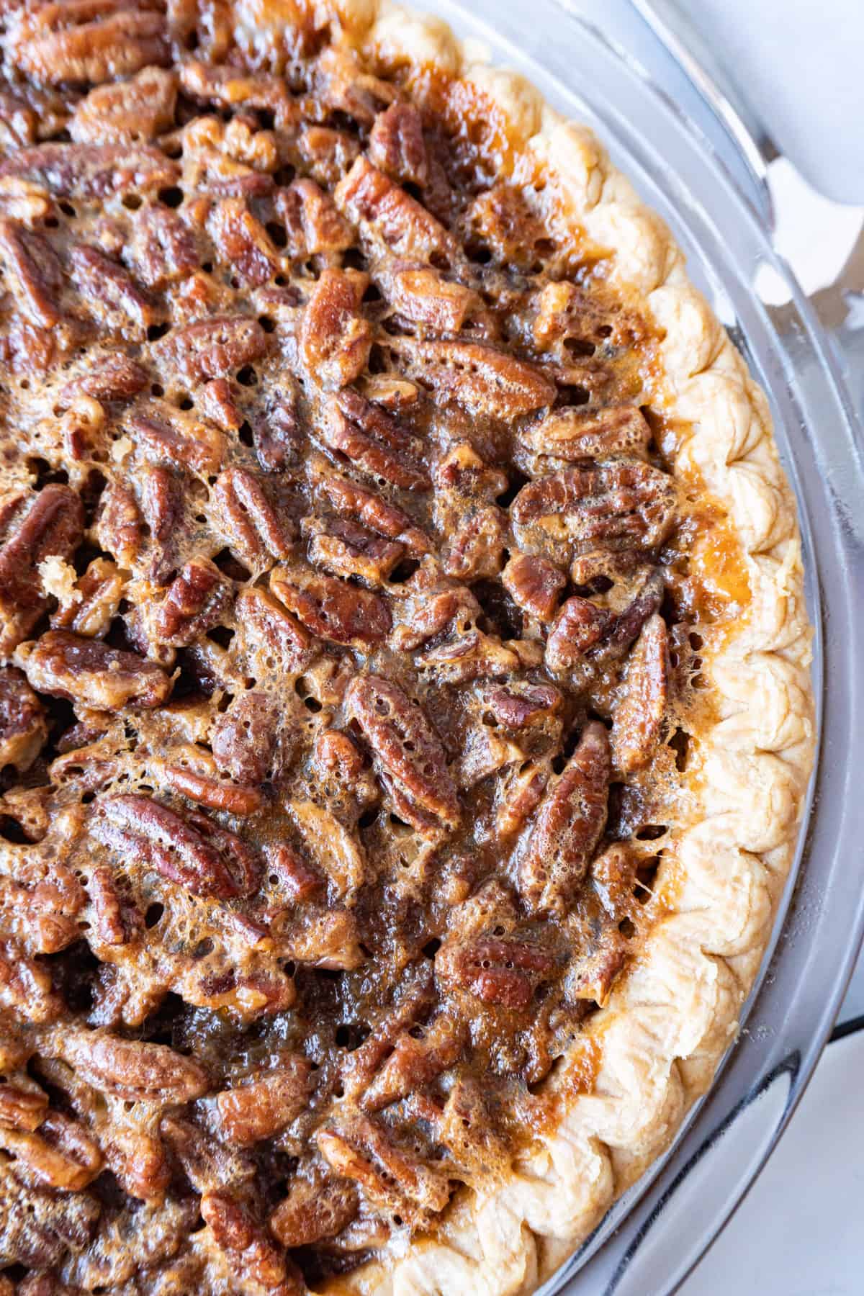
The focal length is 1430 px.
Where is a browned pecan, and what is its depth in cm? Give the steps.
Location: (567, 826)
Edge pixels: (536, 913), (603, 726)
Apparent span = √((603 − 536)² + (913 − 726)²) = 199 px
Actual span ≈ 3.1 cm
Depth = focal length × actual span / apparent span = 1430 × 3.1 / 199 = 22.3 cm
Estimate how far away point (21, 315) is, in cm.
23.1
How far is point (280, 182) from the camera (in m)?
0.247
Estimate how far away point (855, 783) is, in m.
0.257
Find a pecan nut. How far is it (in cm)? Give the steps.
Location: (405, 753)
Edge pixels: (361, 675), (450, 829)
Apparent span = √((450 − 361)² + (829 − 675)²) = 178 px
Actual span ≈ 2.7 cm
Depth = focal length × actual span / apparent span = 1430 × 2.7 / 178 = 21.7 cm
